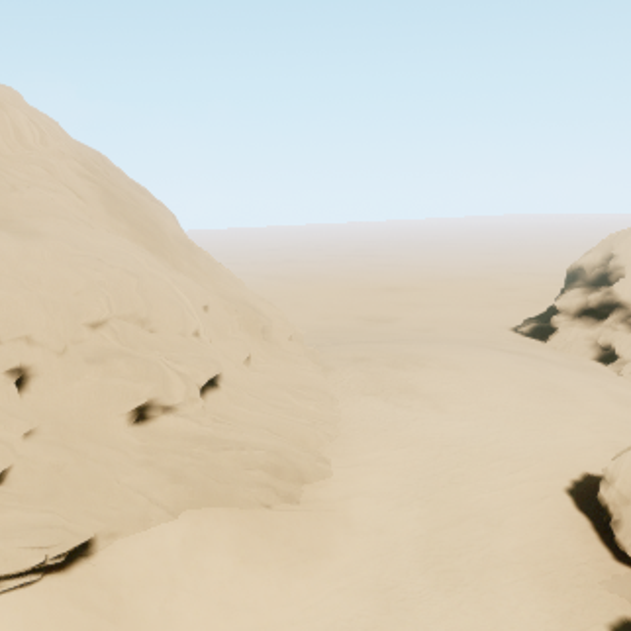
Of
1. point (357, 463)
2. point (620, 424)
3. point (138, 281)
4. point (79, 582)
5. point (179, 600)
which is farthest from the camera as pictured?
point (620, 424)

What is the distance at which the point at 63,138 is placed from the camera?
114 ft

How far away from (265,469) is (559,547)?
47.9 ft

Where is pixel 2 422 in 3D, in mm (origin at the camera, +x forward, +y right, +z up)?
(20200, -10591, -3650)

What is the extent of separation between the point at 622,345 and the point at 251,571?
63.5 metres

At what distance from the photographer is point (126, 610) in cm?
1989

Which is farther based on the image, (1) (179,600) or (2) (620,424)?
(2) (620,424)

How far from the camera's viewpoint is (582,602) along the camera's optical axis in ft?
85.4

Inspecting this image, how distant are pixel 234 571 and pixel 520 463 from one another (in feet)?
64.9

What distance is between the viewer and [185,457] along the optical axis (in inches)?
1006

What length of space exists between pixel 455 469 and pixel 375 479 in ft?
16.2

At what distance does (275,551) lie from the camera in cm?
2483

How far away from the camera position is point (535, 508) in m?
32.0

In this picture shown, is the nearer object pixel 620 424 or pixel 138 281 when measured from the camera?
pixel 138 281

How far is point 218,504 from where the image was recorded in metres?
24.9

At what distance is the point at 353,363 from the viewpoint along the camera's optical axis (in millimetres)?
50609

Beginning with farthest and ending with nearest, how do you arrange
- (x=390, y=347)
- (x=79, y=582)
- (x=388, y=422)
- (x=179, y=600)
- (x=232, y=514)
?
(x=390, y=347), (x=388, y=422), (x=232, y=514), (x=179, y=600), (x=79, y=582)

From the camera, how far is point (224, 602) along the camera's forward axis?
22057 mm

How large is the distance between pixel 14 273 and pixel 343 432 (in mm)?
20472

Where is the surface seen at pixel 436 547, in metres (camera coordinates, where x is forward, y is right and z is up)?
(27.87, 5.54, -10.81)

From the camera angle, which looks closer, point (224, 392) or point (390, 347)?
point (224, 392)

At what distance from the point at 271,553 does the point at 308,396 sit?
14503mm

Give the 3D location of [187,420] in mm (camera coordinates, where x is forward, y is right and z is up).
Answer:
(27435, -5811, -4819)
